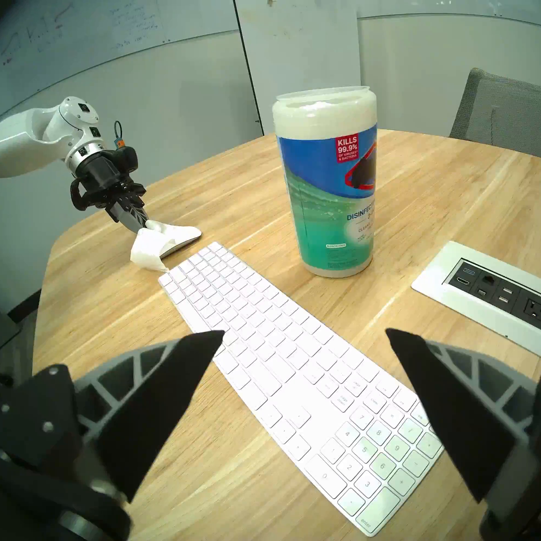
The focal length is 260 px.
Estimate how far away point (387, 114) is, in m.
2.466
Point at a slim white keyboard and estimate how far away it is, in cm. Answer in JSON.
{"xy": [347, 423], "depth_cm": 21.8}
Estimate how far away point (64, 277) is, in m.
0.462
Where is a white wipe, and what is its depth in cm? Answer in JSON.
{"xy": [156, 241], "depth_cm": 43.1}
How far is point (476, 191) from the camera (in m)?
0.478
